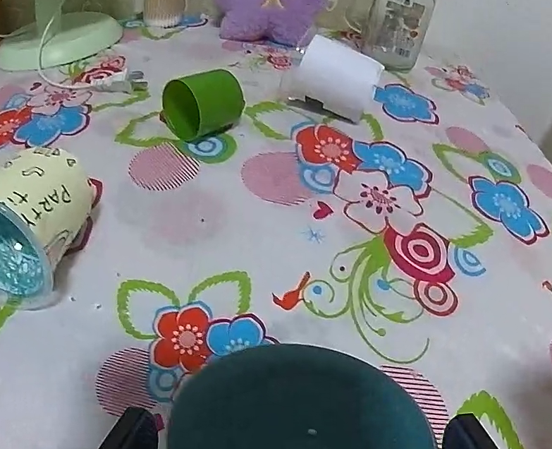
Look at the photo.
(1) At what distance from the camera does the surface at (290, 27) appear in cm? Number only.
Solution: 50.9
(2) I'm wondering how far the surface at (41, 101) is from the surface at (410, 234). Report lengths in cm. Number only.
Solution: 36.3
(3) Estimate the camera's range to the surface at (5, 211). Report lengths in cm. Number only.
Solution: 18.0
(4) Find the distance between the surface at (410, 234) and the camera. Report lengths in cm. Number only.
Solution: 29.4
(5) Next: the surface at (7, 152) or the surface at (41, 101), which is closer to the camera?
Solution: surface at (7, 152)
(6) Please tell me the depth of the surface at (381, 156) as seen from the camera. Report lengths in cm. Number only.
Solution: 35.4
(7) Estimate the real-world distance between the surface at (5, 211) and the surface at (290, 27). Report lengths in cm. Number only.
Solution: 43.1
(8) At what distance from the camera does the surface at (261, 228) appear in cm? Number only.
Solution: 27.9
